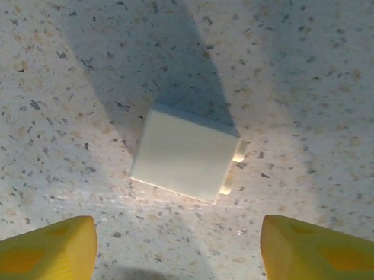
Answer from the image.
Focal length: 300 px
What 3D move, in the hand's own frame, puts the fingertips on the square cream plastic brick @ (185, 156) (centimeters)? No need to be exact.
Answer:
right 0 centimetres, up 1 centimetre and forward 3 centimetres
